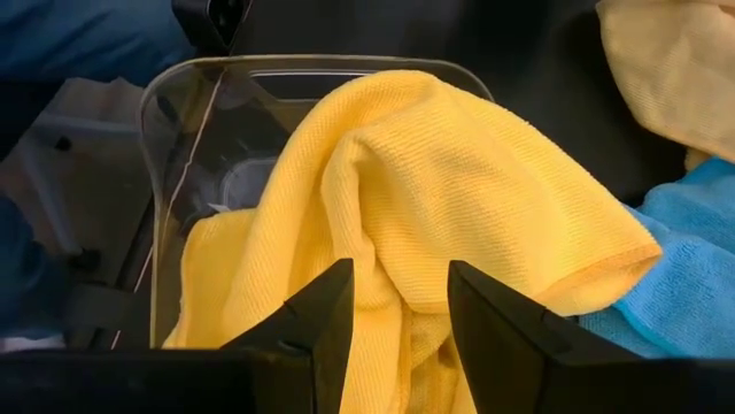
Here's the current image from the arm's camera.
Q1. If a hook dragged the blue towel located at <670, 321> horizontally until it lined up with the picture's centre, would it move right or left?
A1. Left.

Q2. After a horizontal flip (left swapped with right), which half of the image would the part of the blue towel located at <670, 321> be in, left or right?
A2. Left.

